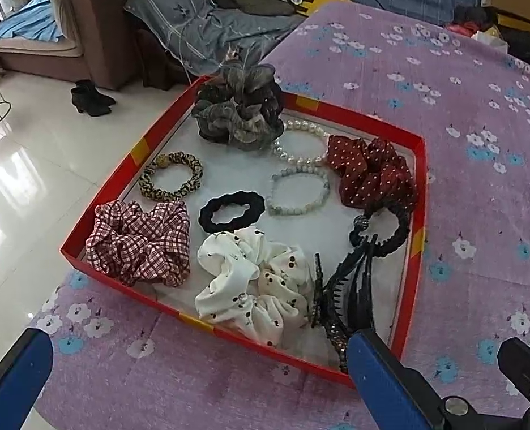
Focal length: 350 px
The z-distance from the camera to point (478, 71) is 20.9 in.
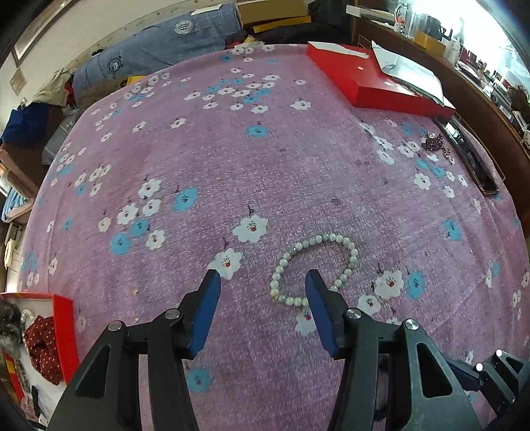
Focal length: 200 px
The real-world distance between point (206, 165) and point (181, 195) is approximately 1.5 in.
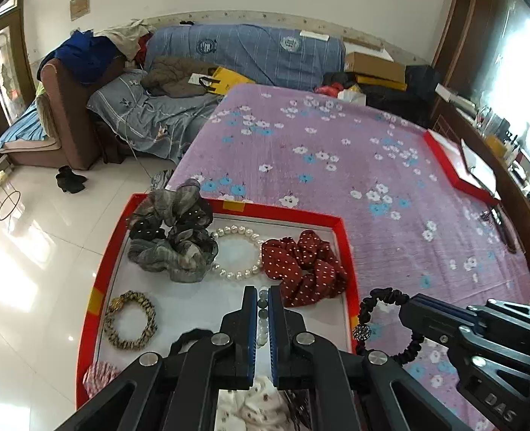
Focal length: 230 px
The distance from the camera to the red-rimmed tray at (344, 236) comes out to 10.6 in.
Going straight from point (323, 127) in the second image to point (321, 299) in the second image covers 7.6 in.
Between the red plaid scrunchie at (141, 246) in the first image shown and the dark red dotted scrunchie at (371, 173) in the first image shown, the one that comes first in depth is the red plaid scrunchie.
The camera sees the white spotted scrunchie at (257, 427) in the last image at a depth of 4.9 in.
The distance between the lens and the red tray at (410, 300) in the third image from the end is 9.6 in.
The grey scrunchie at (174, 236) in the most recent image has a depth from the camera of 8.3 in.
